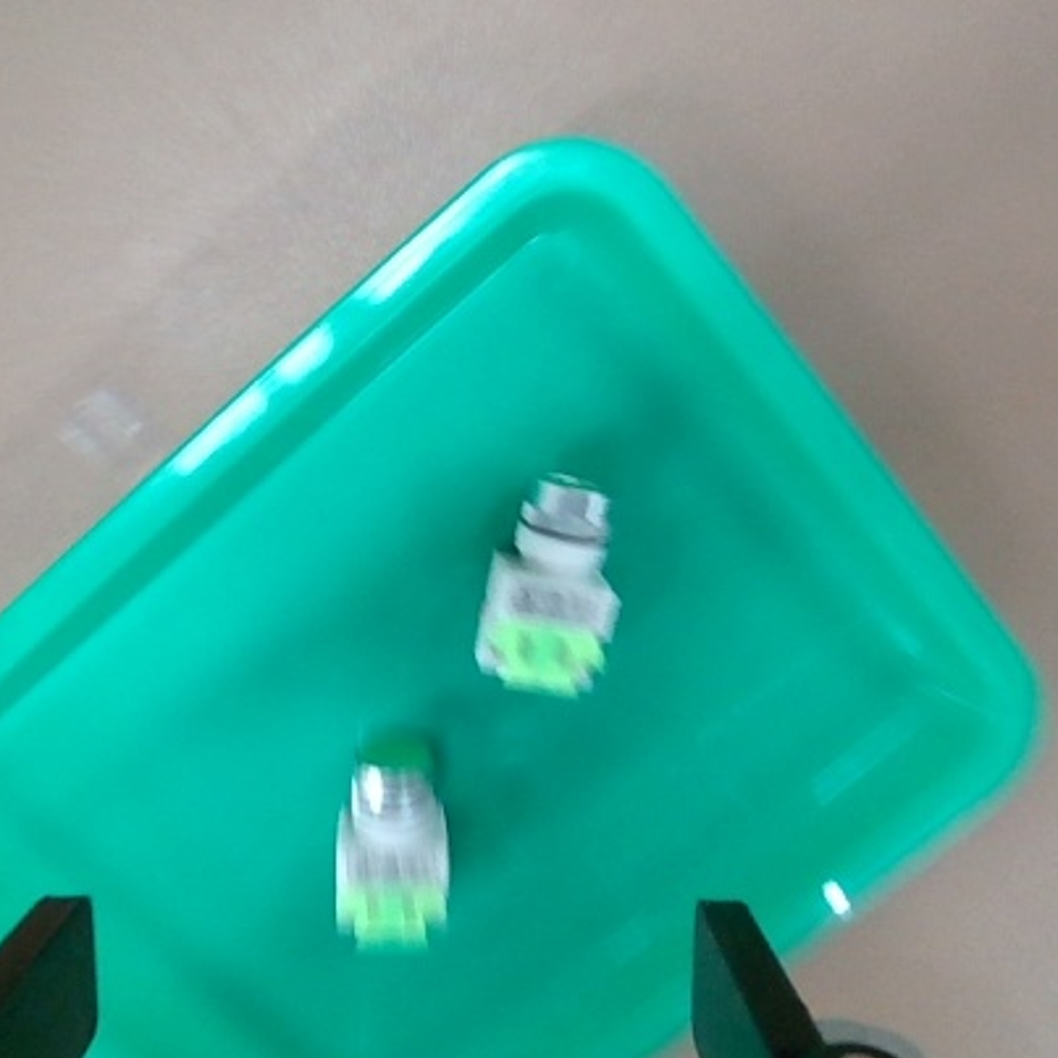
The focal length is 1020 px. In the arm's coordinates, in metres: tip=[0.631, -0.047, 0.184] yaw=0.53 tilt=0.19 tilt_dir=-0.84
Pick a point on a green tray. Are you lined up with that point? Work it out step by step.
Green tray: at (812, 699)
Spot straight below the gripper: (409, 569)
Error right in the image ≈ 0.145 m
Error up in the image ≈ -0.056 m
Image right, in the arm's axes = (cos(yaw), sin(yaw)) = (cos(0.53), sin(0.53)) = (0.863, 0.506)
Image up, in the arm's axes = (-sin(yaw), cos(yaw)) = (-0.506, 0.863)
Move = error right * image right + error up * image up = 0.145 * (0.863, 0.506) + (-0.056) * (-0.506, 0.863) = (0.153, 0.025) m
Goal = tip + move = (0.631, -0.047) + (0.153, 0.025) = (0.784, -0.022) m
Length of the move = sqrt(0.153^2 + 0.025^2) = 0.155 m
Lined up (within 0.02 m)? 0.155 >= 0.02, so no
